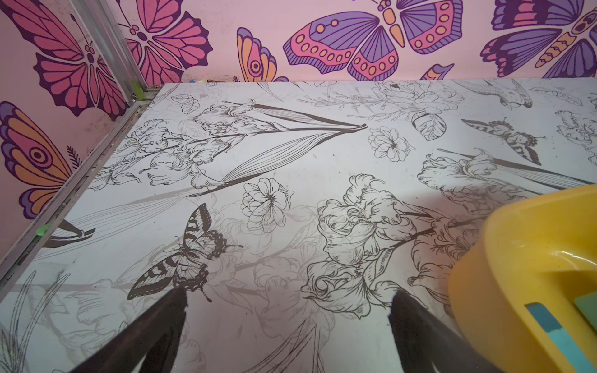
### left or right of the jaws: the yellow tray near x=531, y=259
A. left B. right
B

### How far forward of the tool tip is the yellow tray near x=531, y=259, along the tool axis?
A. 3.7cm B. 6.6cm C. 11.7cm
B

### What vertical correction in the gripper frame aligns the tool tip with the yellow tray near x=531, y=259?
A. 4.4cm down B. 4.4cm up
A

